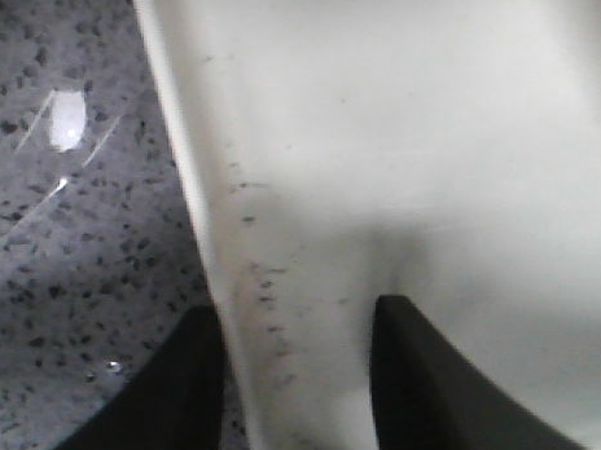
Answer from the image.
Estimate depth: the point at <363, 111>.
12 cm
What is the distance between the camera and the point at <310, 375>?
13 cm
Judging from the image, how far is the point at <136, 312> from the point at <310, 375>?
4 cm
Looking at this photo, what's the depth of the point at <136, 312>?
13 cm
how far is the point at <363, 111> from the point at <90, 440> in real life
7 cm
